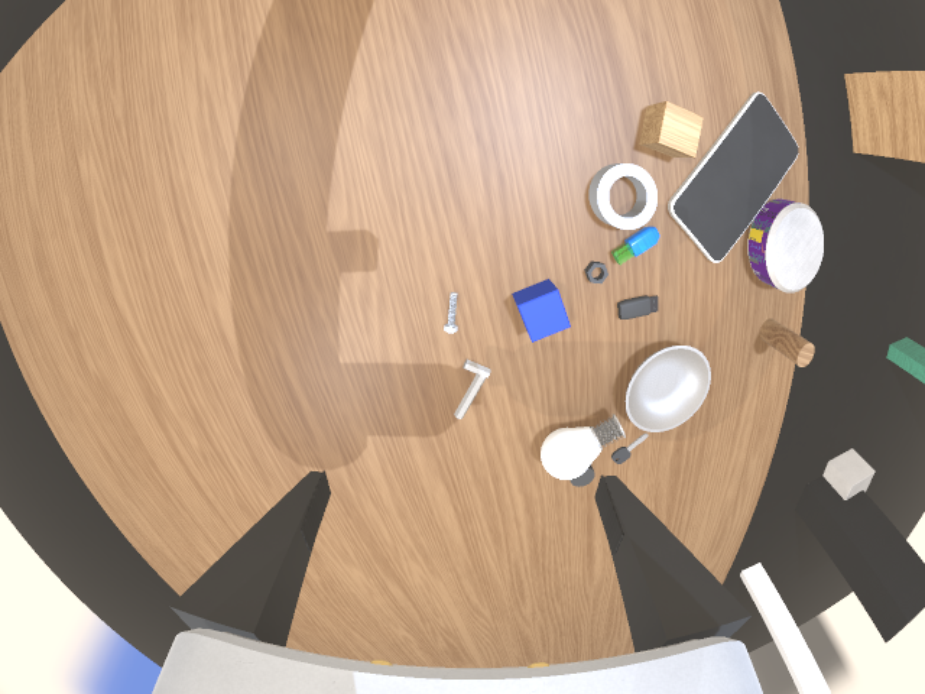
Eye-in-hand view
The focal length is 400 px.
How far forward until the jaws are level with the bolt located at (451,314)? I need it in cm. 18.8cm more.
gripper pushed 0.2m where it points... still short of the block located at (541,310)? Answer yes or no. No.
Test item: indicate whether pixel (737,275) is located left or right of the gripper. Confirmed: right.
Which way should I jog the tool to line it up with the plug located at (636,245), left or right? My answer: right.
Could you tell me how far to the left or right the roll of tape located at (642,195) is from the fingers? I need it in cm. Estimate: 13.6cm to the right.
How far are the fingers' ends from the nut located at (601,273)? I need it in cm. Around 22.7cm to the nut located at (601,273).
